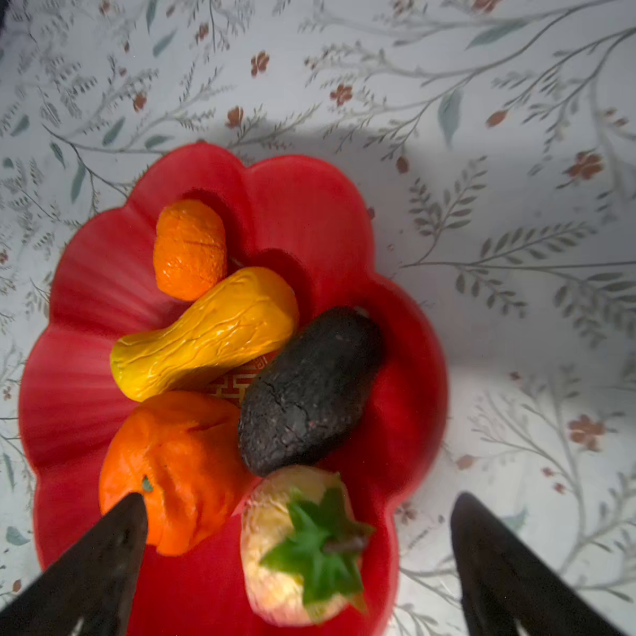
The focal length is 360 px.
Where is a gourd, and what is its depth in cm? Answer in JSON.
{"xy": [239, 323], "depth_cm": 18.2}
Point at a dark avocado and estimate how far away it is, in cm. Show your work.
Pixel: (306, 398)
Endpoints: (247, 464), (377, 326)
Apparent size = √((377 - 247)² + (464 - 326)²) = 190 px
Real size ≈ 8.6 cm
Depth = focal length · real size / apparent size = 360 · 8.6 / 190 = 16.3 cm
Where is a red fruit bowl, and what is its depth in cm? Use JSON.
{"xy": [288, 204], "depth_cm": 18.8}
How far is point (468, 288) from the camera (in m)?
0.18
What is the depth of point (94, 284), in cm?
24.0
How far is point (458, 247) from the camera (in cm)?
18.5
